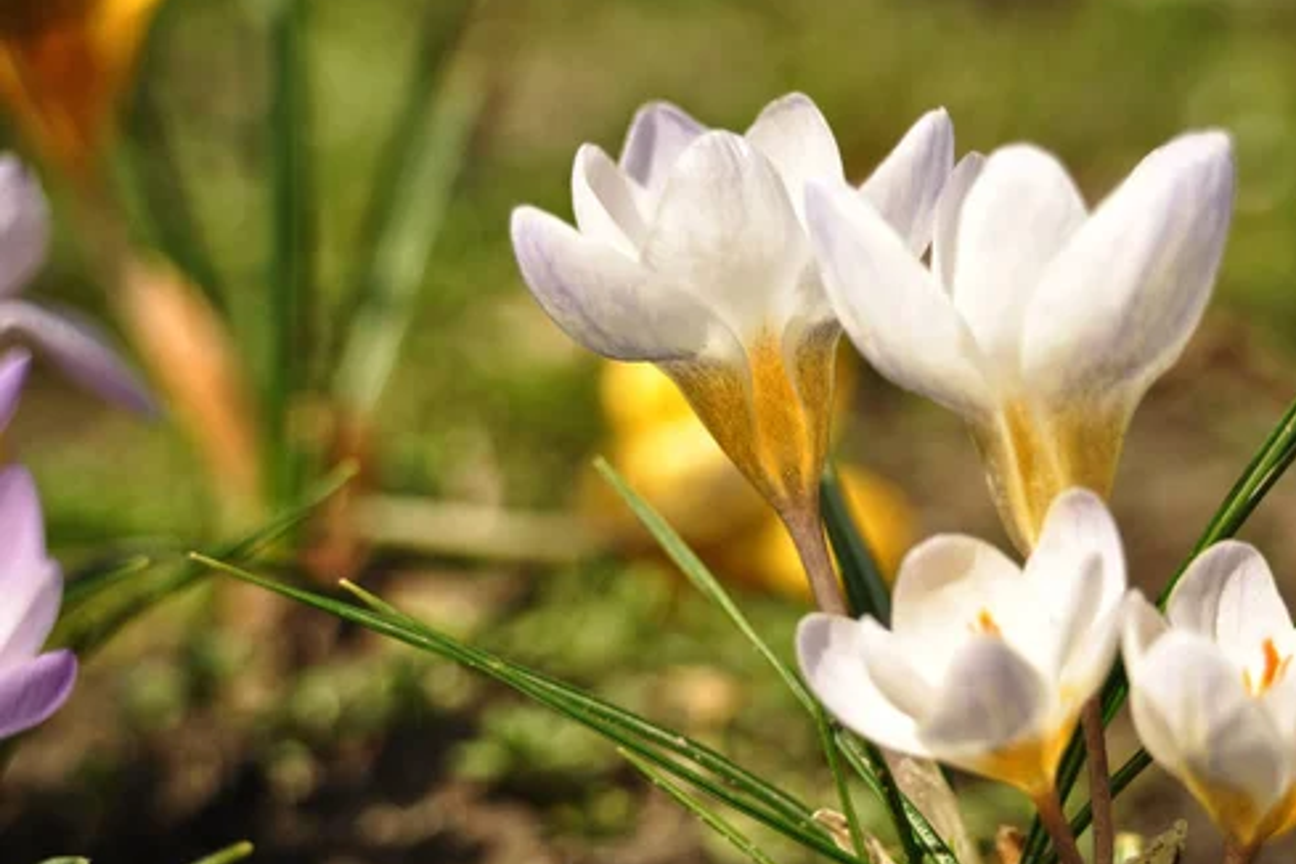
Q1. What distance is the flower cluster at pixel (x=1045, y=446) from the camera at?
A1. Roughly 24.0 cm

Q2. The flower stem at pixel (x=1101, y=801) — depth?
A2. Roughly 24.1 cm

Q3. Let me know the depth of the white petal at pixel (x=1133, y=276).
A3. Roughly 23.1 cm

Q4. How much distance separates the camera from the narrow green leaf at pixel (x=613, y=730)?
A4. Roughly 25.8 cm

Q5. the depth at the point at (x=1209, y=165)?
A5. Roughly 23.0 cm

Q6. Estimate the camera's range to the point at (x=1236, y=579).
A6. Roughly 24.0 cm

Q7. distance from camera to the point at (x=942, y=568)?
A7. Roughly 23.8 cm

